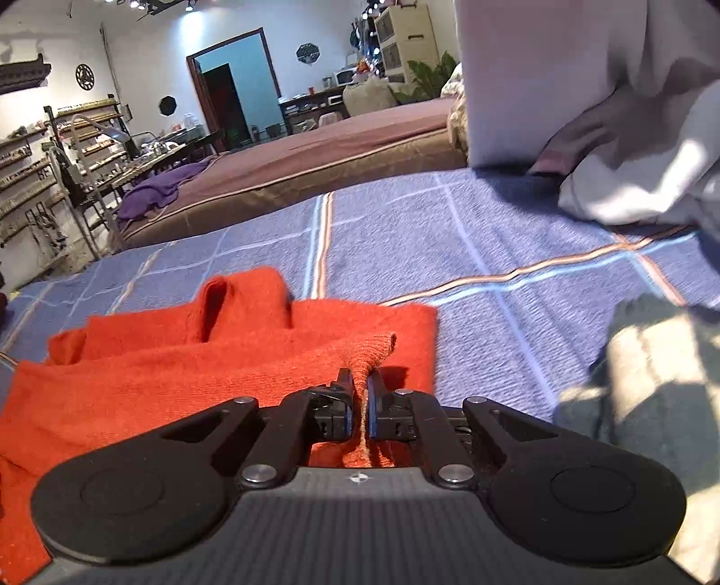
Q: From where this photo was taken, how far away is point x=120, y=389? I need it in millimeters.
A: 227 mm
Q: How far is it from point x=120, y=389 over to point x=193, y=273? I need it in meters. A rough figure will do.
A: 0.22 m
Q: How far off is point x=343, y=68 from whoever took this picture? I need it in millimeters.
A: 4110 mm
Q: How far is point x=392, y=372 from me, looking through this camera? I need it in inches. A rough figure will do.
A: 8 in
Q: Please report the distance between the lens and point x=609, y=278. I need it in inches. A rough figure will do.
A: 10 in
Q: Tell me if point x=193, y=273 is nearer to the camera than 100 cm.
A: yep
